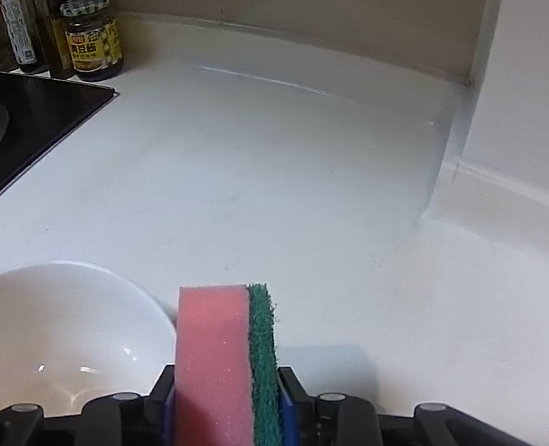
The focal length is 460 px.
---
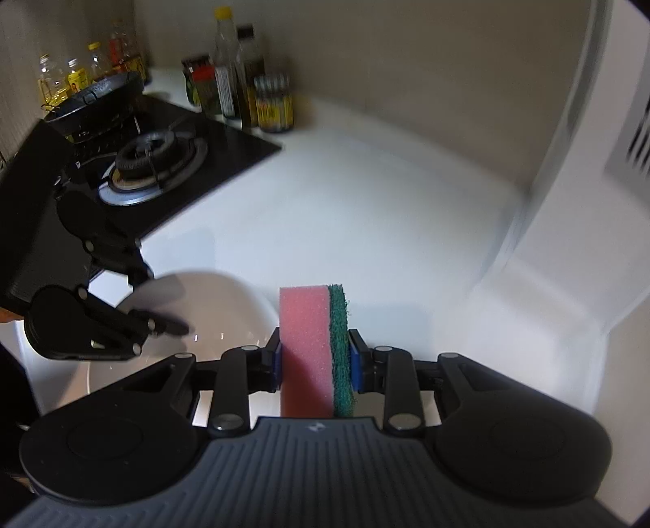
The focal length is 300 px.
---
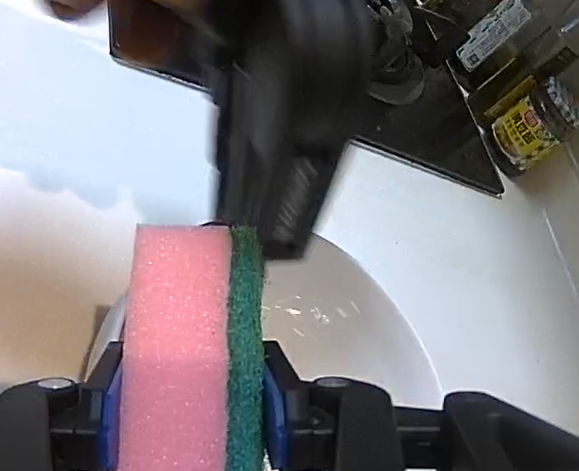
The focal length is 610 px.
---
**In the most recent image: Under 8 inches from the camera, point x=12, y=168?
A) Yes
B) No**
B

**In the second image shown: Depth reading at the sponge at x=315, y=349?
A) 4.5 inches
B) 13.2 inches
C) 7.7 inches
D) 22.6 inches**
A

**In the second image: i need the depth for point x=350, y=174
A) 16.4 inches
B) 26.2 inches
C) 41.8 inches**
A

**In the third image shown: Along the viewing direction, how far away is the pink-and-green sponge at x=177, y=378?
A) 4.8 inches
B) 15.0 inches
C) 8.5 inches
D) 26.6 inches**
A

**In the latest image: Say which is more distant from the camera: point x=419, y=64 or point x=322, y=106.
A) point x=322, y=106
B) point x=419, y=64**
B

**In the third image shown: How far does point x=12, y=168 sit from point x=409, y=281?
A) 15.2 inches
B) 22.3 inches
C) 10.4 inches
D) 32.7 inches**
C

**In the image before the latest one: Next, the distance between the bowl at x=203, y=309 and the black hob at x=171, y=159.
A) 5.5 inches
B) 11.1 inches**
B

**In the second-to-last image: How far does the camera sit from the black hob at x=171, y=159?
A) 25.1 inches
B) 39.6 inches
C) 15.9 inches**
C

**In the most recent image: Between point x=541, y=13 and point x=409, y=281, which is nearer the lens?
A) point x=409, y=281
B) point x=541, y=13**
A

